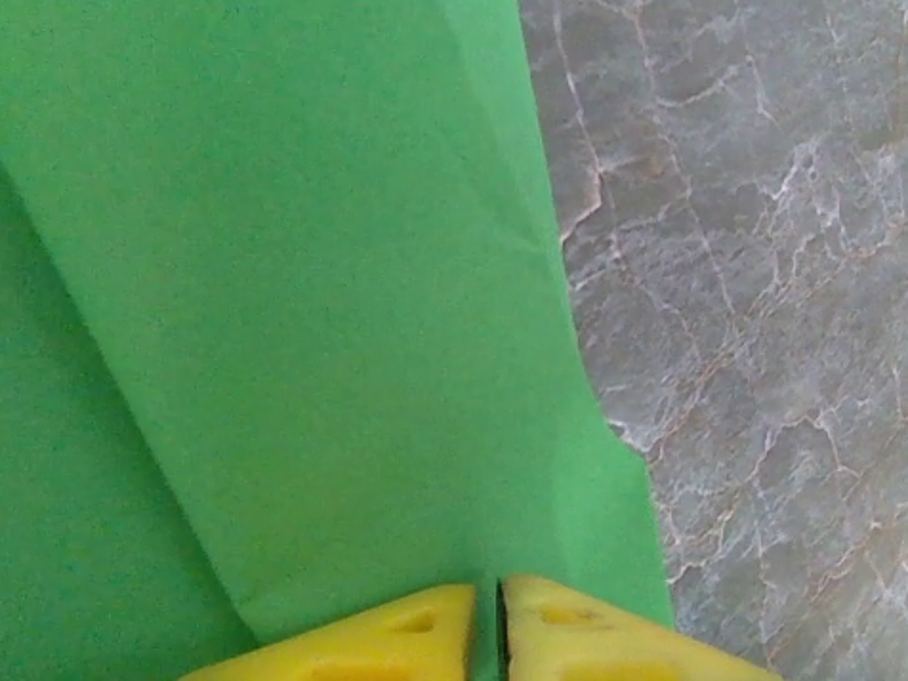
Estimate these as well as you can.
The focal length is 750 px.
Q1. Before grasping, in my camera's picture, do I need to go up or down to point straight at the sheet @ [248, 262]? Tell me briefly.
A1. Up from the camera's view.

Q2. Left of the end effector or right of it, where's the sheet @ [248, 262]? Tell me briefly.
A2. Looks like left.

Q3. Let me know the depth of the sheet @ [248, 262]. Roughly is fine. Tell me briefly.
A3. Close to 69mm.

